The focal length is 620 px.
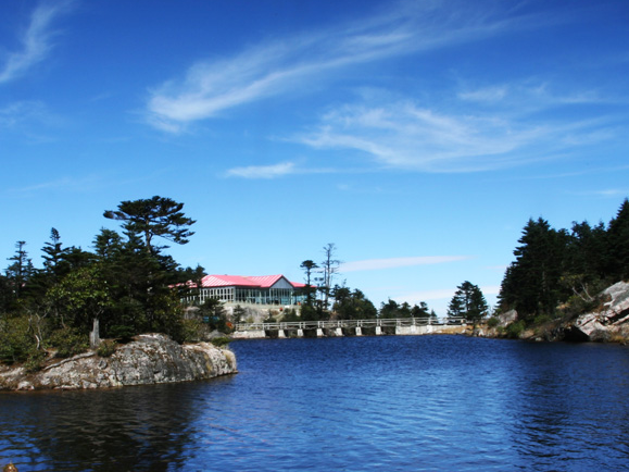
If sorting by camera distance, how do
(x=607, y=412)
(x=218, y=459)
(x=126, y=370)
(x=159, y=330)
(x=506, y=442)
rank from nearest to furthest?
1. (x=218, y=459)
2. (x=506, y=442)
3. (x=607, y=412)
4. (x=126, y=370)
5. (x=159, y=330)

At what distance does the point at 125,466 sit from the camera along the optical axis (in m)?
21.4

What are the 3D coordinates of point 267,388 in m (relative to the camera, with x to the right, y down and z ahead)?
(-3.71, 12.02, 48.03)

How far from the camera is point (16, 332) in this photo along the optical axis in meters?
45.7

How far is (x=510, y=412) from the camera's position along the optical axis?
3594 cm

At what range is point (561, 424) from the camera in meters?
31.8

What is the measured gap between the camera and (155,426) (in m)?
29.2

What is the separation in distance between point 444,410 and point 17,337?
31.4 m

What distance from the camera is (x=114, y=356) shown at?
46836 mm

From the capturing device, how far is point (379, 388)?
4834cm

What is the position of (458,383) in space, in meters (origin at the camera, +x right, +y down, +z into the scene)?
(11.58, 12.10, 51.92)

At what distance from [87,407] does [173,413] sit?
577 cm

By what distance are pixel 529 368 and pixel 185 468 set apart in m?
48.6

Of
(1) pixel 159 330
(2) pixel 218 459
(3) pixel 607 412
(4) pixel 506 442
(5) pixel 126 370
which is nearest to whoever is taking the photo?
(2) pixel 218 459

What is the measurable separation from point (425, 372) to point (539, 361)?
49.0 feet

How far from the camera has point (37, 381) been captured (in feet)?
142

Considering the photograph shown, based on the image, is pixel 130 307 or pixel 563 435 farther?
pixel 130 307

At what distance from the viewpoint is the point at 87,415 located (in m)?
31.8

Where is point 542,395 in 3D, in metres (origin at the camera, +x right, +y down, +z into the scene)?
(14.92, 10.66, 42.91)

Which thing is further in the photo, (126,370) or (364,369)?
(364,369)

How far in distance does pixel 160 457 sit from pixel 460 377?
3847 cm

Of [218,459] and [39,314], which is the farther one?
[39,314]

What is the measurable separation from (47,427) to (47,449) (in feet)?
16.8
